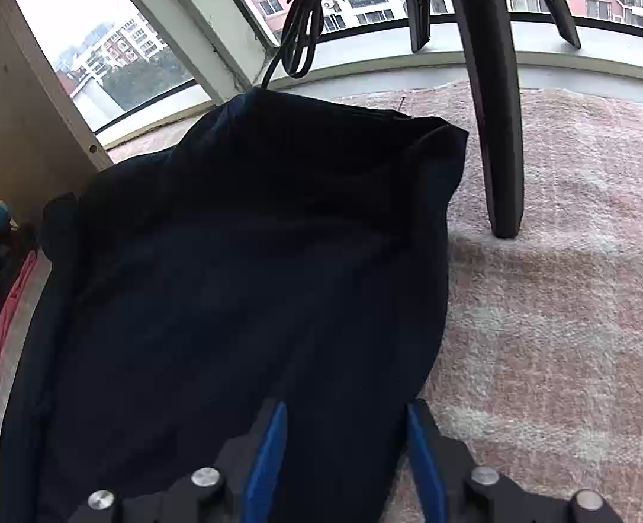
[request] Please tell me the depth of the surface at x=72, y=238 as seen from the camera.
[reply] 0.266 metres
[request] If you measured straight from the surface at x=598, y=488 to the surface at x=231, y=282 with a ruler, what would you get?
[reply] 0.187 metres
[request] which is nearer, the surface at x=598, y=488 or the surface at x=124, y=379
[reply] The surface at x=598, y=488
